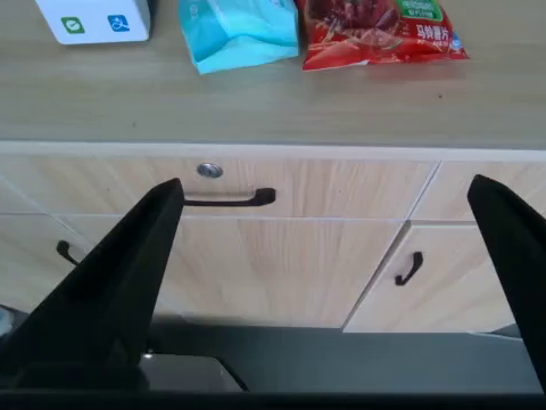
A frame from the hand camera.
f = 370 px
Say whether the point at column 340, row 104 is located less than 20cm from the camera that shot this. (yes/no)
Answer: No.
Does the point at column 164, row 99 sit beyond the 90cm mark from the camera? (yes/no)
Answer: No.
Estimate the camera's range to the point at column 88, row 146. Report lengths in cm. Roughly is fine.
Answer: 34cm.
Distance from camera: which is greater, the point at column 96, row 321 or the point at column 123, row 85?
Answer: The point at column 123, row 85.
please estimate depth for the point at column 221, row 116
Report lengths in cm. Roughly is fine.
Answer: 35cm.
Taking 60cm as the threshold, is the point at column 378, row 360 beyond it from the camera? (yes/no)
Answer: Yes.
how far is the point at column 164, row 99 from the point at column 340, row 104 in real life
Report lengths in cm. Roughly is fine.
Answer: 17cm.
